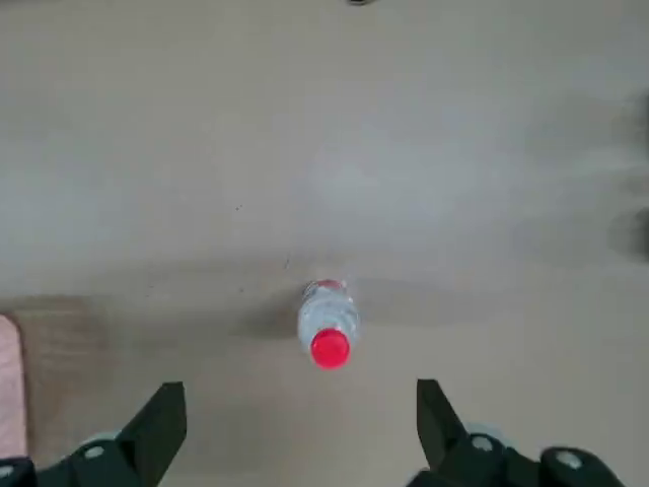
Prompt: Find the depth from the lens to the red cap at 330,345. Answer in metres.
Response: 0.313 metres

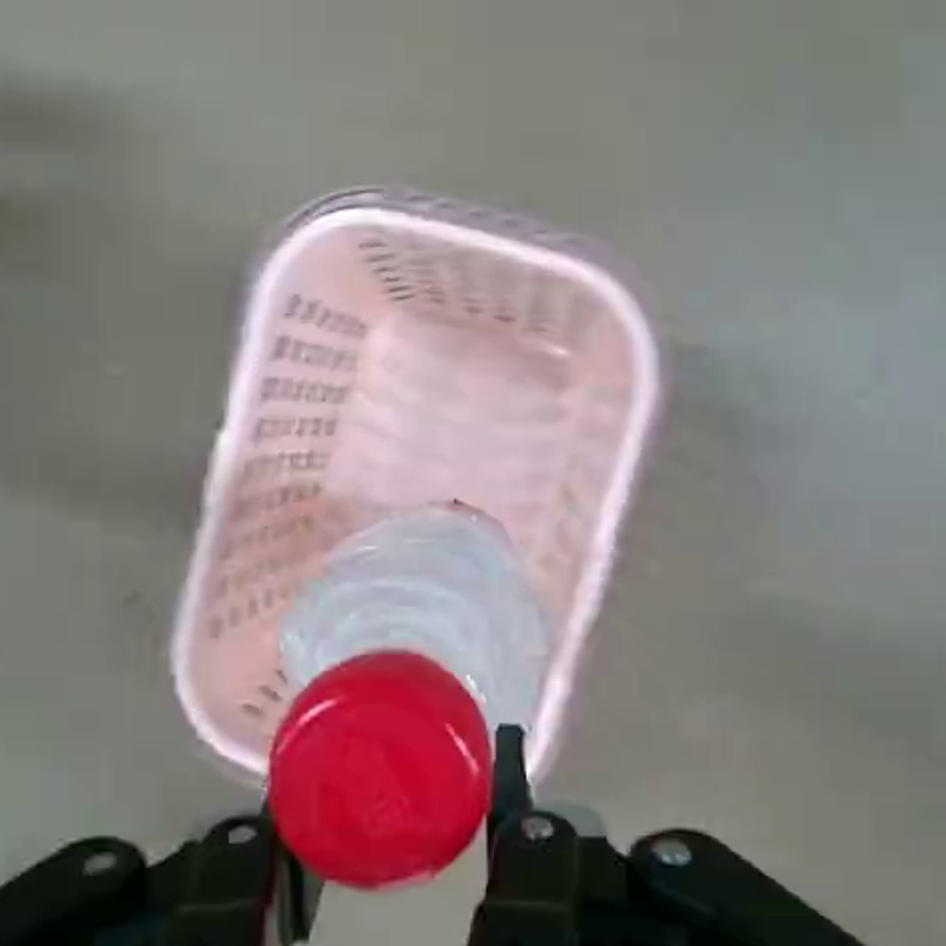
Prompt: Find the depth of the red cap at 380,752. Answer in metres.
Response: 0.106 metres

